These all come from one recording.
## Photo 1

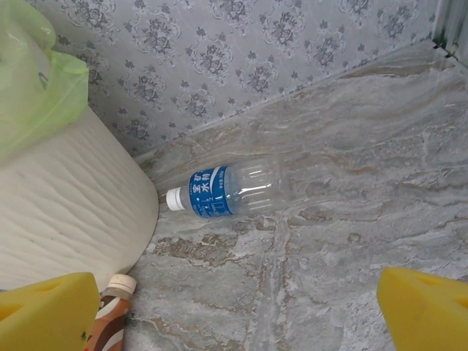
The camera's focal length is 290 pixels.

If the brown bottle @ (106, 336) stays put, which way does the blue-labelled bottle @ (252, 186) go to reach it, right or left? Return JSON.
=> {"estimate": "left"}
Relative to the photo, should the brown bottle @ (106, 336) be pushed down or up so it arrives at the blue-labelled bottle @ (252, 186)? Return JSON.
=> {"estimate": "up"}
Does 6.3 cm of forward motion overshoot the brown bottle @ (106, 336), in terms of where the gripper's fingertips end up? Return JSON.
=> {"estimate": false}
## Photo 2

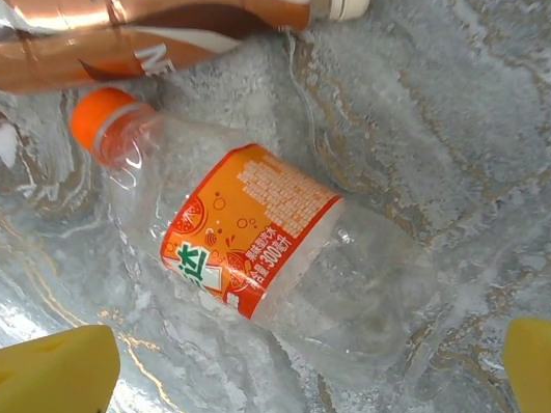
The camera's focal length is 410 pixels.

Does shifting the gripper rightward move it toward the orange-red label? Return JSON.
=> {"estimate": false}
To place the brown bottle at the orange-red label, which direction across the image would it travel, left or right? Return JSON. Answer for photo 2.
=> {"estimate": "right"}
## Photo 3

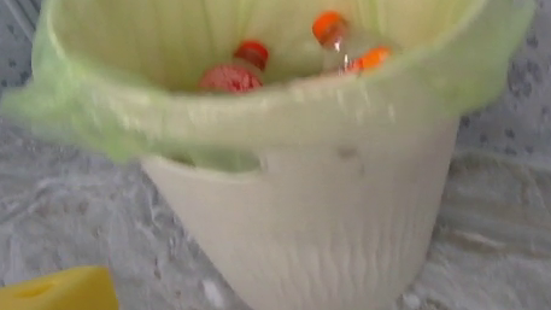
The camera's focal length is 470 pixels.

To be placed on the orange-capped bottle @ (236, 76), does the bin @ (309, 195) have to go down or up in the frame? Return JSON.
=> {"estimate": "up"}
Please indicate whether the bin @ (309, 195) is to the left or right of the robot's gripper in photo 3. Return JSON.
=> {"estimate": "left"}
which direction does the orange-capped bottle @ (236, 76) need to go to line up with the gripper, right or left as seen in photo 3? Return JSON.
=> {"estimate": "right"}
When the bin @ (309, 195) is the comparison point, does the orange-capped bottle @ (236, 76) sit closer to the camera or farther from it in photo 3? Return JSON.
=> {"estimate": "farther"}
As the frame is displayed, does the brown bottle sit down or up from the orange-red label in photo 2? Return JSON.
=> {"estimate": "up"}
